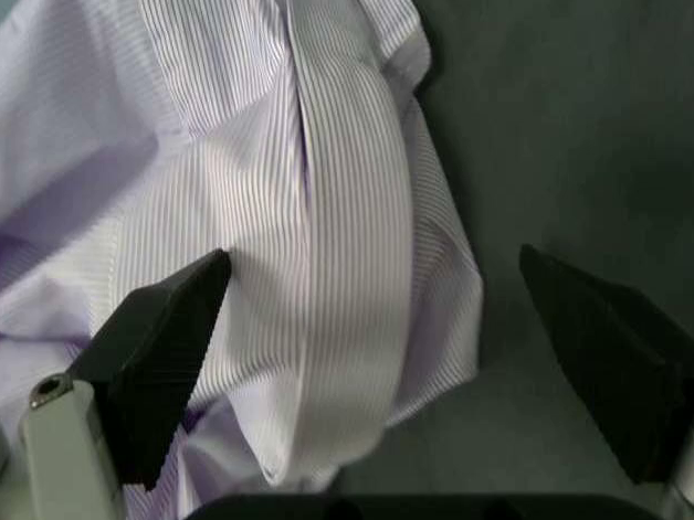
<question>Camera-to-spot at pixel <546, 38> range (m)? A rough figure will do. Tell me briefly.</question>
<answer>The spot at pixel <546, 38> sits about 0.16 meters away.</answer>
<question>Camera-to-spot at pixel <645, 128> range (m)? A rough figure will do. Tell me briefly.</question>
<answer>The spot at pixel <645, 128> sits about 0.14 meters away.</answer>
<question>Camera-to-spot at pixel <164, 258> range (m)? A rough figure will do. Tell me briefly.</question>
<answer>The spot at pixel <164, 258> sits about 0.14 meters away.</answer>
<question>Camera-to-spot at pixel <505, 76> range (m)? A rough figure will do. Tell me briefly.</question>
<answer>The spot at pixel <505, 76> sits about 0.16 meters away.</answer>
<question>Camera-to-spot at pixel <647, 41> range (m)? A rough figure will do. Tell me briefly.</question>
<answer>The spot at pixel <647, 41> sits about 0.14 meters away.</answer>
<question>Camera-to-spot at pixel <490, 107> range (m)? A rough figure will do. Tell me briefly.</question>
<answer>The spot at pixel <490, 107> sits about 0.17 meters away.</answer>
